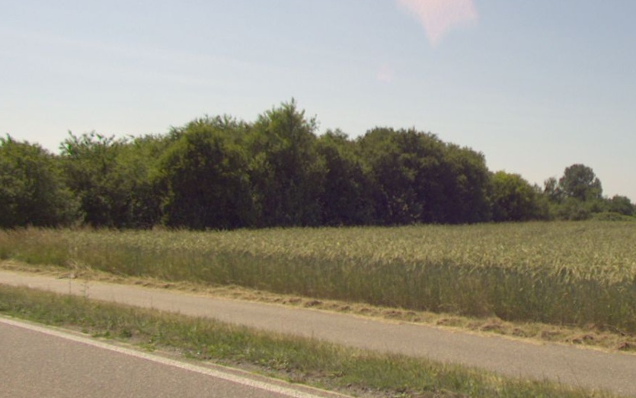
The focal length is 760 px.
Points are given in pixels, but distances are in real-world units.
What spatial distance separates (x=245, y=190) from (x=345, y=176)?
7.23 meters

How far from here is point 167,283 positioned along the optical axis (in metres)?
21.0

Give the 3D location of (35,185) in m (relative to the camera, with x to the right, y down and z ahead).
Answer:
(-12.66, -0.60, 36.54)

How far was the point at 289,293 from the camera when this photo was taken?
17254mm

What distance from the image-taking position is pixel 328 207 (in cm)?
4822

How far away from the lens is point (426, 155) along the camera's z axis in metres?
52.6

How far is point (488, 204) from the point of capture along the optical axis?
55.5 metres

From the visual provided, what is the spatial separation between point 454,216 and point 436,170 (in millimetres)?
3499

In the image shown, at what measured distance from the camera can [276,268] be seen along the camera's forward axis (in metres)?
17.6

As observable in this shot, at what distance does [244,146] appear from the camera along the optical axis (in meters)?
48.7

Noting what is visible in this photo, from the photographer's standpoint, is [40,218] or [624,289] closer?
[624,289]

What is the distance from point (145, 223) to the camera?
45.7 meters

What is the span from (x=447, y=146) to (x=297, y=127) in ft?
55.0

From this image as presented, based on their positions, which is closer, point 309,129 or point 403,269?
point 403,269

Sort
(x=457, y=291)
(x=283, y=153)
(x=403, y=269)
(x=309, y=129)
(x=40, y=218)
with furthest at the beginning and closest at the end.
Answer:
(x=309, y=129) > (x=283, y=153) > (x=40, y=218) > (x=403, y=269) > (x=457, y=291)

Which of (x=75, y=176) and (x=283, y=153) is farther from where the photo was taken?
(x=283, y=153)

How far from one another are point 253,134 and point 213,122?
27.1 ft

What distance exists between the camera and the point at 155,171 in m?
44.8

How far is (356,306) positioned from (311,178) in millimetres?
29657

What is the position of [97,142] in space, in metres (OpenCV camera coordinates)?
(-11.52, -2.96, 42.35)

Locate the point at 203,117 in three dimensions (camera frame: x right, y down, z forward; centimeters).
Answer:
(-776, -548, 5409)

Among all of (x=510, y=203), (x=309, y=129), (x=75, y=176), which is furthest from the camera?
(x=510, y=203)

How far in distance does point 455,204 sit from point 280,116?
15039mm
